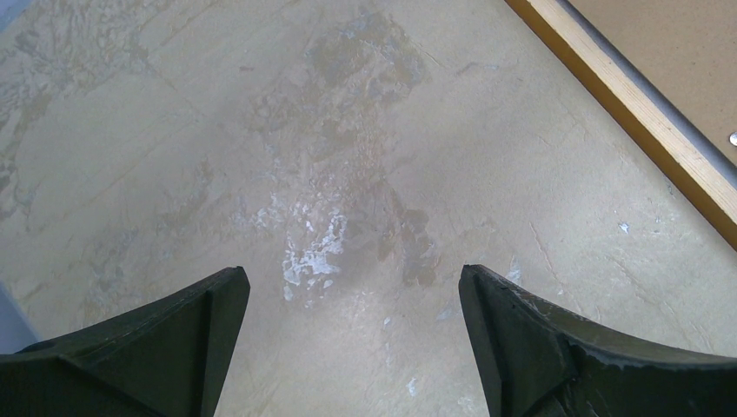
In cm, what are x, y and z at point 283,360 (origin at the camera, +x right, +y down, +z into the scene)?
(-7.0, 11.4, 28.7)

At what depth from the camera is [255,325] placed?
29.1cm

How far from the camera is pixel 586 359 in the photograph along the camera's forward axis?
68 mm

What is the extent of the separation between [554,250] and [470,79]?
14.1 centimetres

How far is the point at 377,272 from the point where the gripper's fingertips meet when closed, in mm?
136

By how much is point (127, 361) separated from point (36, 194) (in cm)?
34.5

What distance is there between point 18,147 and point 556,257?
1.493ft

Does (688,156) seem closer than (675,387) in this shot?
No

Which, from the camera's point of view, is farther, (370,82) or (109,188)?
(109,188)

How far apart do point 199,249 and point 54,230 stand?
135 mm

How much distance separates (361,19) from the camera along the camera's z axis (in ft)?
0.96

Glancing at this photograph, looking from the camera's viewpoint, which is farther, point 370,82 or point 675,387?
point 370,82

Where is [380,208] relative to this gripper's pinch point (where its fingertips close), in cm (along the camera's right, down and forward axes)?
(1.2, -2.7, 13.6)

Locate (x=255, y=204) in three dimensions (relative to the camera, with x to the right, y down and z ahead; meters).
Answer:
(-0.094, -0.006, 0.296)

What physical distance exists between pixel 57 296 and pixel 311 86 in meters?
0.28

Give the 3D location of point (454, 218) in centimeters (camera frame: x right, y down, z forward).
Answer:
(5.9, 0.5, 27.7)

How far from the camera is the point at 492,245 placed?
0.27 m

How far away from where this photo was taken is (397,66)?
0.944 feet

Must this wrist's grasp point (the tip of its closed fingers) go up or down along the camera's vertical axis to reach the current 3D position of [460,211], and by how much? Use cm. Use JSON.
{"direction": "up", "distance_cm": 2.5}

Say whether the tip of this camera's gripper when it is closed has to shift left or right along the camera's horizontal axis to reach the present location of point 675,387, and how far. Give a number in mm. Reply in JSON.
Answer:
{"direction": "right", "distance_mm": 47}

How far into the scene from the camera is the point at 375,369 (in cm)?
27.8

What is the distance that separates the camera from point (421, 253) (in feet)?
0.92

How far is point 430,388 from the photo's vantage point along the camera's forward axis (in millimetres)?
273

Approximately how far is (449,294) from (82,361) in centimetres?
23.8

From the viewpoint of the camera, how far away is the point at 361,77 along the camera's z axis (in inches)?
11.44

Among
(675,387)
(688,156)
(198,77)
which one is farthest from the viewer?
(198,77)

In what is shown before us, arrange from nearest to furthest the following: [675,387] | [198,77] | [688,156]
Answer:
[675,387]
[688,156]
[198,77]
